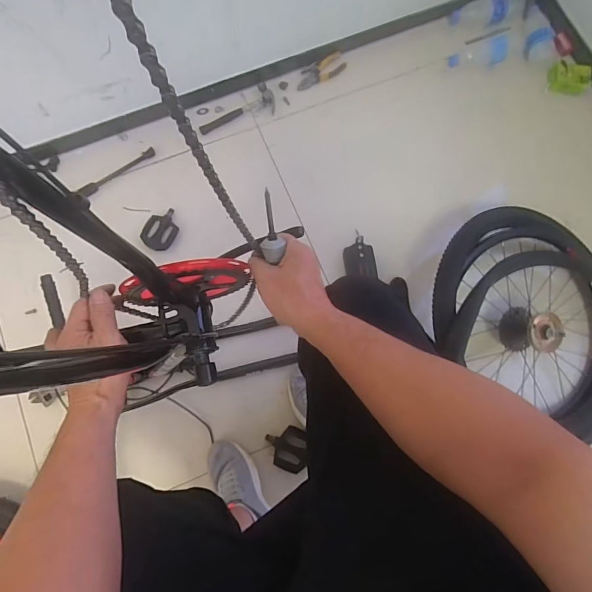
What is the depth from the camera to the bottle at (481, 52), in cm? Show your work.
Edges: (446, 61), (514, 40)
Physical size across the view: about 19.6 cm
Size in pixels = sqrt((514 - 446)^2 + (61 - 40)^2) = 71 px
Focal length: about 390 px
Depth = focal length * physical size / size in pixels = 390 * 19.6 / 71 = 107.7 cm
